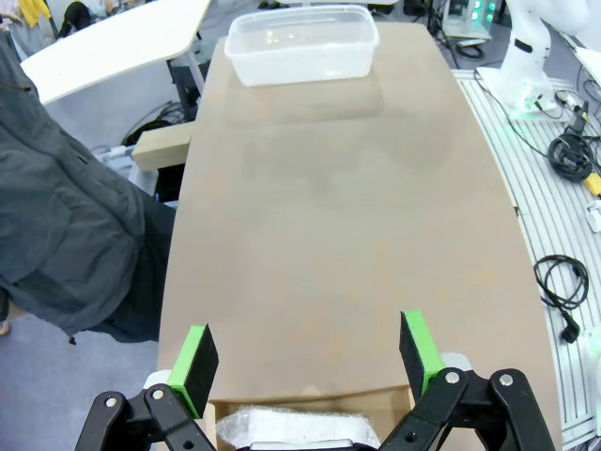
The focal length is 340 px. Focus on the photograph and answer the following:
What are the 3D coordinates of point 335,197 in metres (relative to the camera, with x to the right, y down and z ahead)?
(0.053, -0.056, 0.564)

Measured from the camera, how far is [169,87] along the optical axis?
2228 millimetres

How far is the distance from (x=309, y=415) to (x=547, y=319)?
526mm

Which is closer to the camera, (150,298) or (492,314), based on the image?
(492,314)

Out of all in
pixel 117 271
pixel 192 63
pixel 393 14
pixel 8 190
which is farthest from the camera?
pixel 393 14

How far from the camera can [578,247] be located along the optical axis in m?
0.608

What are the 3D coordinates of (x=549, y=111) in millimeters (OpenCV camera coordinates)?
(746, -364, 799)

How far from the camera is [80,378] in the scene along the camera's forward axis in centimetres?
129.2

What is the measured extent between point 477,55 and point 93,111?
9.969 ft

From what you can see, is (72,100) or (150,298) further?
(72,100)

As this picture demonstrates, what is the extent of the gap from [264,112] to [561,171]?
74.8cm

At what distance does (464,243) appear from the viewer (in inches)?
19.77

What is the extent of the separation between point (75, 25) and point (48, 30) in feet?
1.953

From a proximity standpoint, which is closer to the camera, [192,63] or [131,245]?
[131,245]

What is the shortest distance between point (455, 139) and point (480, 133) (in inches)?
2.48

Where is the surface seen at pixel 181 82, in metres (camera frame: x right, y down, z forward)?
(-0.689, -0.842, 1.721)

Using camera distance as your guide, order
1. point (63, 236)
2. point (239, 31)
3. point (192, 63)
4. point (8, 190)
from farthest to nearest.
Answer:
point (192, 63)
point (239, 31)
point (63, 236)
point (8, 190)

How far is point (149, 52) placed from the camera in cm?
88.6

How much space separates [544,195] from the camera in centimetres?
68.0

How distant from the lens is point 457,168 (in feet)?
1.877

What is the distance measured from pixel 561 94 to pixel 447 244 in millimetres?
848

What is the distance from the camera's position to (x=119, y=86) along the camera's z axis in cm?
234.7

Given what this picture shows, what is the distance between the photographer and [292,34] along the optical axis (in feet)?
2.527
